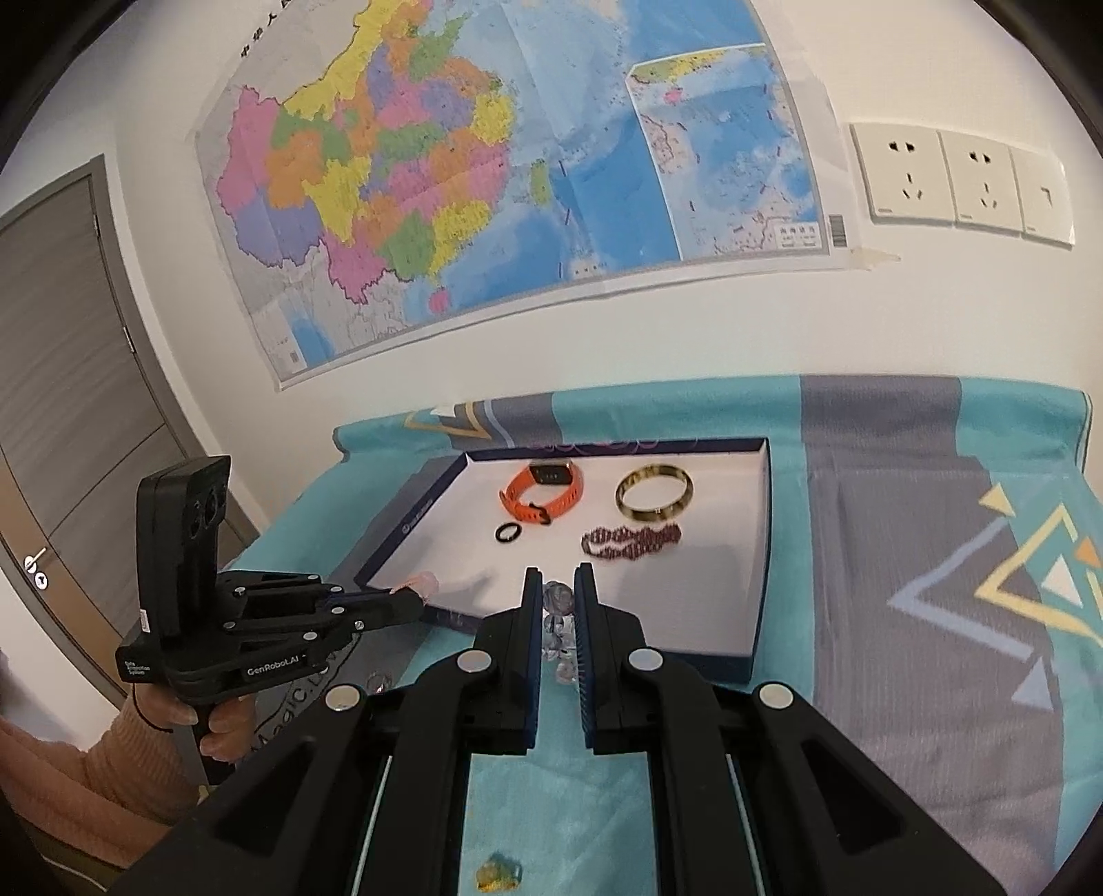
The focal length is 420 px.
In the image, the map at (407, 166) is, relative to the box at (695, 595), on the left.
Pushing the map to the box at (695, 595) moves it, in depth from the camera, closer
toward the box at (695, 595), the camera-relative depth direction for the orange watch: closer
The vertical direction in the picture that takes the box at (695, 595) to the map is up.
